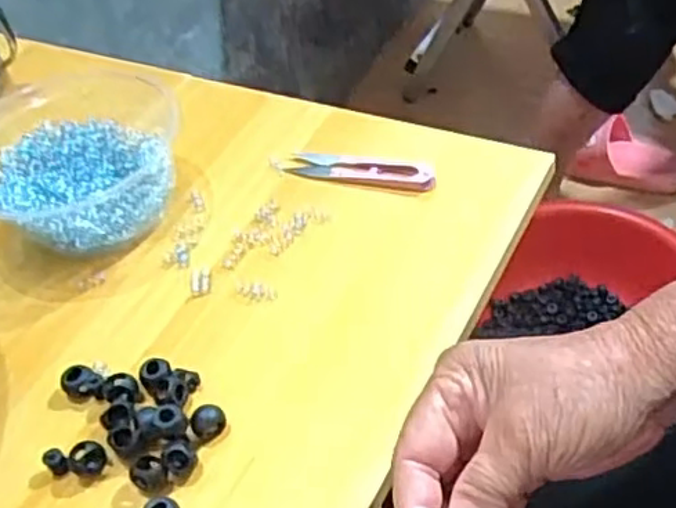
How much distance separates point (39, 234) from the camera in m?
0.522

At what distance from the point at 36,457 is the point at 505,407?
0.847ft

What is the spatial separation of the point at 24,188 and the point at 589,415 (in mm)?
383

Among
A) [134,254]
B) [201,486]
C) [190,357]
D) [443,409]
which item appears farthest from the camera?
[134,254]

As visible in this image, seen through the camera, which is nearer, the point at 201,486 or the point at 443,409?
the point at 443,409

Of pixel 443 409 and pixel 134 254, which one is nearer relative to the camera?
pixel 443 409

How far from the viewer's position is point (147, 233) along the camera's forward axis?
529 millimetres

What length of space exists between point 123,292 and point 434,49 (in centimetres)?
94.3

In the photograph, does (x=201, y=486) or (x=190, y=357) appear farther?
(x=190, y=357)

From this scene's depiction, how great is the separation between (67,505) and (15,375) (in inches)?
3.81

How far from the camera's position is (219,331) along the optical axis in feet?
1.515

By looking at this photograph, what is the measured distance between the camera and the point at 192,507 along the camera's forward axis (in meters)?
0.392

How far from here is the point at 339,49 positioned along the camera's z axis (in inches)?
54.29

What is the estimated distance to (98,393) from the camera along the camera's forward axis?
443 mm

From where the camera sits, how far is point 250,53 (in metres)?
1.186

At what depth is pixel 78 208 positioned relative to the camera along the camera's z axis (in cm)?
52.2

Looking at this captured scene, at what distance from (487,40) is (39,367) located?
1271 millimetres

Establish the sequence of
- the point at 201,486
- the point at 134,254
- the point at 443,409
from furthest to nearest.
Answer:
the point at 134,254 → the point at 201,486 → the point at 443,409

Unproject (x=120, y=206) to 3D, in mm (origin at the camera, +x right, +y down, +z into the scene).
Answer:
(-132, -27, 523)

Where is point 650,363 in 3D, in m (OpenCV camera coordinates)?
(0.121, 0.042, 0.294)

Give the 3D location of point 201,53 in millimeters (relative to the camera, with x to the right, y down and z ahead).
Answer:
(-169, -252, 1084)

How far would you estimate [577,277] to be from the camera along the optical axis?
106.6 centimetres

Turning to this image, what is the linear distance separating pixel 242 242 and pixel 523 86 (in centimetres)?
109.0
